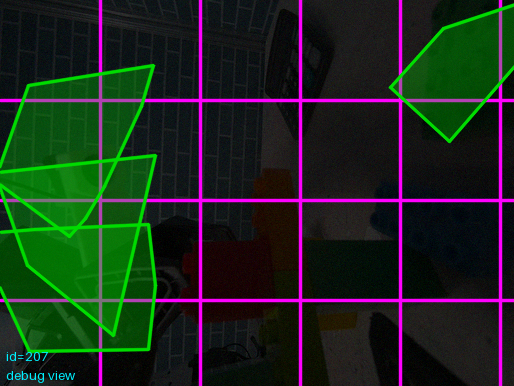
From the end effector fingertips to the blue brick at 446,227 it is 10 cm.
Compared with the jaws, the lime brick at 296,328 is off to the right.
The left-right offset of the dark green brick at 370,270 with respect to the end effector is 6 cm right.
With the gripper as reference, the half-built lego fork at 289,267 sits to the right.
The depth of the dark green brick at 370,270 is 12 cm.
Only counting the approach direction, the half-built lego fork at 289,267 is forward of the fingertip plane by 2 cm.
